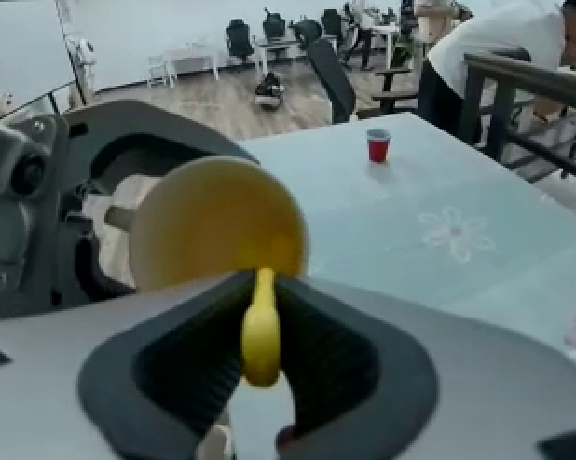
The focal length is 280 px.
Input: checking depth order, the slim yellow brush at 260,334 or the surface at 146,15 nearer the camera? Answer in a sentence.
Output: Comparing the slim yellow brush at 260,334 and the surface at 146,15, the smaller distance from the camera belongs to the slim yellow brush at 260,334.
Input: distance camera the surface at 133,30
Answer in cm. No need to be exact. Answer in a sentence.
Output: From the viewpoint of this photo, the surface at 133,30 is 401 cm away.
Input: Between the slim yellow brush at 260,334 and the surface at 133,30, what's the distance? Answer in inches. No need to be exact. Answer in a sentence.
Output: A straight line from the slim yellow brush at 260,334 to the surface at 133,30 would be 243 in long.
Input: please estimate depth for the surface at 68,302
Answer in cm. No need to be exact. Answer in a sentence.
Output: From the lens, the surface at 68,302 is about 12 cm away.
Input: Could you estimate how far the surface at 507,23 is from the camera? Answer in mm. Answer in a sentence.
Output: From where the picture was taken, the surface at 507,23 is about 766 mm away.
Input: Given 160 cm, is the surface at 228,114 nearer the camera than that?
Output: No.
